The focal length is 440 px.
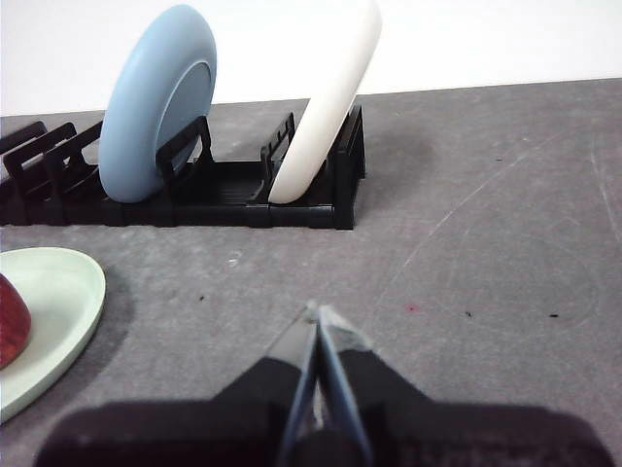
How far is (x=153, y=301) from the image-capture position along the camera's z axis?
0.343 m

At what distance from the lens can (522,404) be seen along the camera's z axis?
0.767 ft

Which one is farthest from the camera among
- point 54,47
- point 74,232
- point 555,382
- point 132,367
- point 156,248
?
point 54,47

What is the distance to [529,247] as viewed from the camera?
0.345 metres

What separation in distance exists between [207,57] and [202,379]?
302 mm

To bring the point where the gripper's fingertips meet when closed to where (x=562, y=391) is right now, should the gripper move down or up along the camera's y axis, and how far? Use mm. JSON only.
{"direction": "down", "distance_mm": 60}

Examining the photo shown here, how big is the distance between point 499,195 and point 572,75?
1.327 feet

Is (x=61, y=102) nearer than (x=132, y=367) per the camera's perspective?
No

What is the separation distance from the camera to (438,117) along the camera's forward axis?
0.611 metres

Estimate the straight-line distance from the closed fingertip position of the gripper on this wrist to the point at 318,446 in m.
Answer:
0.081

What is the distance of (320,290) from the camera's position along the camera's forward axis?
13.06 inches

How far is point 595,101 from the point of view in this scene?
23.24 inches

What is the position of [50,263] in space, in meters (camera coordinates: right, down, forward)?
(-0.226, 0.026, 0.370)

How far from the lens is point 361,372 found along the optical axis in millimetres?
90

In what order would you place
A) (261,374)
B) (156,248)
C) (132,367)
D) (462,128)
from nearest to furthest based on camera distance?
(261,374) → (132,367) → (156,248) → (462,128)

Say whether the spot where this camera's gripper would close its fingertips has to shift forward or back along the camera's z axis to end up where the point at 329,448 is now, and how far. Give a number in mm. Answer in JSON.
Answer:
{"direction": "back", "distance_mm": 30}

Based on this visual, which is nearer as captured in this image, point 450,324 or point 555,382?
point 555,382

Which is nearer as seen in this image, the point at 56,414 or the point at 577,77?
the point at 56,414

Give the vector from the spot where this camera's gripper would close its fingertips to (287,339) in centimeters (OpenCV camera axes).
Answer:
(-0.7, 0.0, -2.9)

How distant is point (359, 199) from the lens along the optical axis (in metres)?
0.442

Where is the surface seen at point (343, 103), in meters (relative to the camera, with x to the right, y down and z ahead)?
(0.018, -0.093, 0.318)

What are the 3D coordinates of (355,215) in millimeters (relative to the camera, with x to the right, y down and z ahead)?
(35, -16, 417)

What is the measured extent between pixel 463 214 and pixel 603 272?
119 mm

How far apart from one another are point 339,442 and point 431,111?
605 mm

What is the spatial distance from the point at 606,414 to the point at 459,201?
0.228 m

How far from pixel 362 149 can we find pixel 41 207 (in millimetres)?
341

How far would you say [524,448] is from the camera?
0.053 meters
